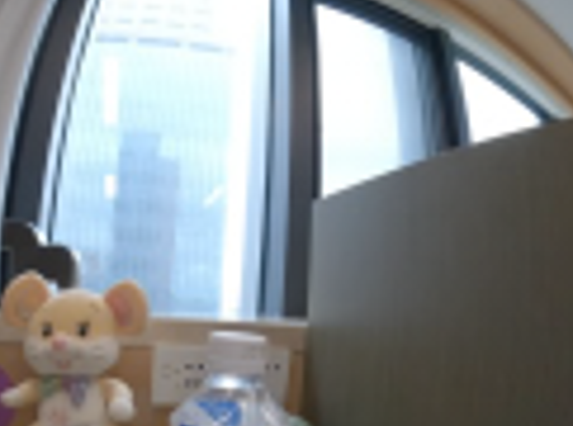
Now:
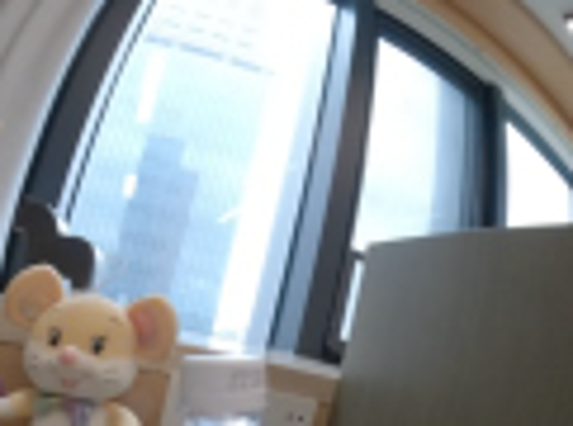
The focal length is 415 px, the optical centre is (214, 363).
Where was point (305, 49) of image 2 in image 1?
[246, 28]
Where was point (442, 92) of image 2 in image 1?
[390, 44]
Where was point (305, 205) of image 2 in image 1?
[271, 175]
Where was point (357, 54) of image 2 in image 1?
[296, 23]
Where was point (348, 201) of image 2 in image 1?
[310, 164]
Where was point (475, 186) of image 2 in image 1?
[437, 128]
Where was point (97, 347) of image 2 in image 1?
[82, 331]
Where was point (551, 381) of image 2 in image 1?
[470, 288]
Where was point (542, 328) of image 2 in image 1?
[456, 244]
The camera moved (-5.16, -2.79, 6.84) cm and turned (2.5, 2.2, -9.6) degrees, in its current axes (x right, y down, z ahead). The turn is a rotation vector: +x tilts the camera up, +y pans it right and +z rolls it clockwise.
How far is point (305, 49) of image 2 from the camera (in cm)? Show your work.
In image 1: (246, 28)
Lens distortion: too large to triangulate
Depth ≈ 112.0 cm
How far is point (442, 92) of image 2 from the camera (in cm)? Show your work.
In image 1: (390, 44)
Lens distortion: too large to triangulate
Depth ≈ 122.2 cm
